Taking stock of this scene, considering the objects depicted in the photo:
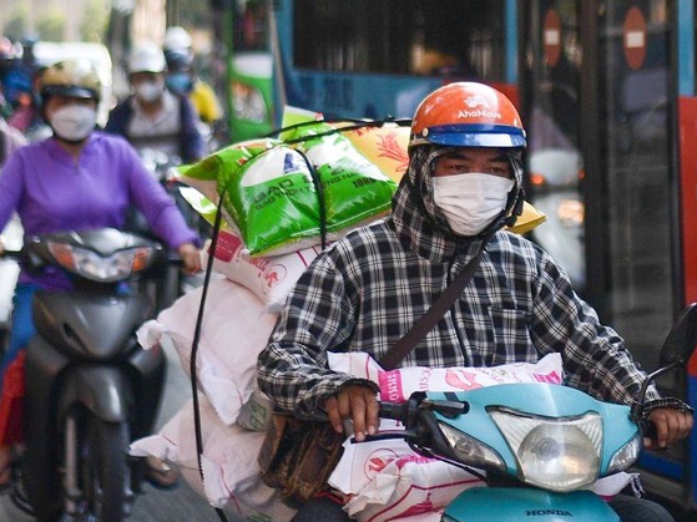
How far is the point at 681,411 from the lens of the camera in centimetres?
338

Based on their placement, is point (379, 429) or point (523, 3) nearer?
point (379, 429)

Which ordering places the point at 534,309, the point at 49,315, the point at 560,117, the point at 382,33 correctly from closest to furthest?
the point at 534,309
the point at 49,315
the point at 560,117
the point at 382,33

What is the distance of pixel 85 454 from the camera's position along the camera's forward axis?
17.5 feet

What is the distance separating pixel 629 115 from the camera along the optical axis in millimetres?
6314

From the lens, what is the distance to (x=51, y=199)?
19.6 ft

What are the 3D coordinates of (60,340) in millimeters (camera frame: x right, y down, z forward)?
(-939, 260, 5369)

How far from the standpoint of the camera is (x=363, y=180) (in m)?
4.25

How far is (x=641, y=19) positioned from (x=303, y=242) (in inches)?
94.5

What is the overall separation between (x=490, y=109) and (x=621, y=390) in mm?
682

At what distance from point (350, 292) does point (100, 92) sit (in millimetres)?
2506

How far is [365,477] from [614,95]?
3401mm

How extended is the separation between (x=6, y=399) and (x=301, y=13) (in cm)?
519

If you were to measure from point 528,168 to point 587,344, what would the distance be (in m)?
3.57

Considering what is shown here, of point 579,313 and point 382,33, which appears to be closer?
point 579,313

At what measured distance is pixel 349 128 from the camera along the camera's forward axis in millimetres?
4422

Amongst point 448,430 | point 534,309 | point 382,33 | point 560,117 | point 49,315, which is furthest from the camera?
point 382,33

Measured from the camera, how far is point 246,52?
17840 mm

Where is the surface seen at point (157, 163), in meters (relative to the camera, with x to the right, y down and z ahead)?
(-1.15, -0.59, 9.93)

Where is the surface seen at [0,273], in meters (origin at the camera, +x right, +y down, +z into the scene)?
(-1.69, 0.06, 7.98)

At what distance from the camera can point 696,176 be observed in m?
5.62

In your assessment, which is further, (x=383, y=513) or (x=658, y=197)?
(x=658, y=197)

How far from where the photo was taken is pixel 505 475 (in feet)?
9.89
